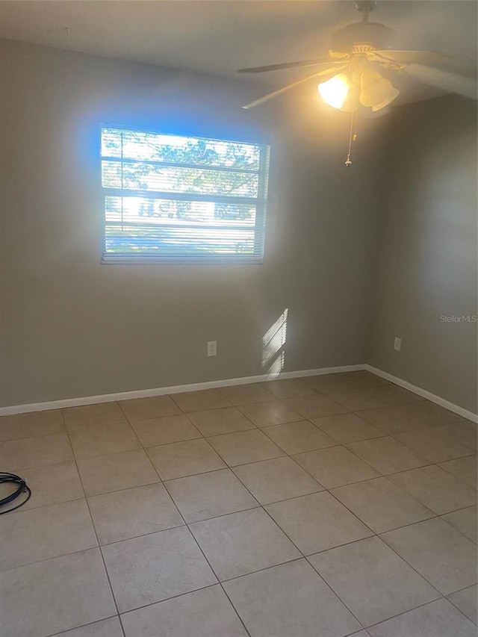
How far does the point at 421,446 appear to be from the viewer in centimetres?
282

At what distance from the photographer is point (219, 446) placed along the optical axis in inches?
107

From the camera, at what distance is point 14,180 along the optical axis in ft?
9.03

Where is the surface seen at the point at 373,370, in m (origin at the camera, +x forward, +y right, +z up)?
(4.13, 1.22, -0.47)

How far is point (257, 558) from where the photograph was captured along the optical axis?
185cm

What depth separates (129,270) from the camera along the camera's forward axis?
3141 mm

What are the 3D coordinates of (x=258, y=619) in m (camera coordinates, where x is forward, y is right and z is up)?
(1.57, 0.07, -1.04)

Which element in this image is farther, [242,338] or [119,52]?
[242,338]

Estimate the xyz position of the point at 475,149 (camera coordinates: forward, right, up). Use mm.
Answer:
(3098, 1603, 1145)

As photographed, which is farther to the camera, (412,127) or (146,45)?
(412,127)

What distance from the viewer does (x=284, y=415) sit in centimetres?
318

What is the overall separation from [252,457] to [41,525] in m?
1.13

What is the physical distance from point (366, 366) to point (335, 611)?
2.77 meters

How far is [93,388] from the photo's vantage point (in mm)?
3221

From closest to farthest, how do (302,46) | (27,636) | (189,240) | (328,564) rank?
(27,636)
(328,564)
(302,46)
(189,240)

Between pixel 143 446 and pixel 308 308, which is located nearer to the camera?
pixel 143 446

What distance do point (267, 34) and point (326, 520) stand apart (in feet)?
7.92

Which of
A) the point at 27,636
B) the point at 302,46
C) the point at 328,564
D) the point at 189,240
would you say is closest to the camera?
the point at 27,636

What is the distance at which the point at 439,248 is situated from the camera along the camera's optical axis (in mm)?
3426

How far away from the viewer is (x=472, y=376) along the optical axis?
3.20 metres

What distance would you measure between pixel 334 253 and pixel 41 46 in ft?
8.18

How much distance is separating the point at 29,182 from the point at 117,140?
61 cm

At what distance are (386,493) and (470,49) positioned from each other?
7.88 ft
